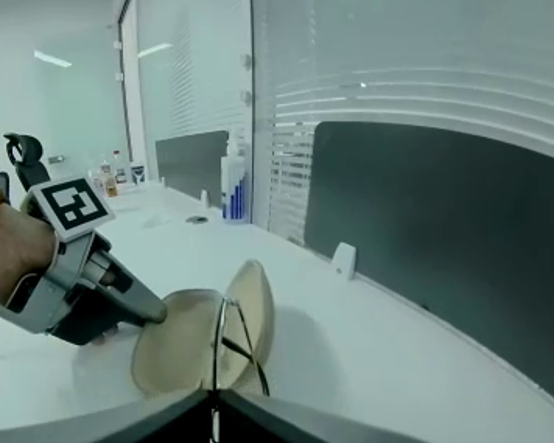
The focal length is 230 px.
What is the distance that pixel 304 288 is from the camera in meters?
0.379

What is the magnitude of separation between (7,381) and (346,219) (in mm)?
545

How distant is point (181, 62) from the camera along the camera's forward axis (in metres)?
0.869

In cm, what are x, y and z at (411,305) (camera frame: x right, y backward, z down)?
(21.3, -34.0, 11.8)

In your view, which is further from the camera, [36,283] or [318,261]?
[318,261]

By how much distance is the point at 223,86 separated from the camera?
68.4 centimetres

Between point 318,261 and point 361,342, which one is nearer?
point 361,342

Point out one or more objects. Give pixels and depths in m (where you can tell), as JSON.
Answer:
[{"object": "case", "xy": [178, 350], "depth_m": 0.205}, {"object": "glasses", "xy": [237, 333]}]

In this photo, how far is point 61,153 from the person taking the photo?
175.7 centimetres

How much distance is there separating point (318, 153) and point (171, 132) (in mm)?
900

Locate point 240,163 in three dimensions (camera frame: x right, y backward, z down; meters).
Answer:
(-0.092, -0.623, -0.153)

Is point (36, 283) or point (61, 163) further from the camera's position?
point (61, 163)

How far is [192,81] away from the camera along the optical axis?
32.52 inches

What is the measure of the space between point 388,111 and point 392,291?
0.930ft

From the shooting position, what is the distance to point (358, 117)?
1.375 ft

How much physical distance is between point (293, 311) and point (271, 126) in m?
0.449

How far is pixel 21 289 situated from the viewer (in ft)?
0.396

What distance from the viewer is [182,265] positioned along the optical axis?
421 mm
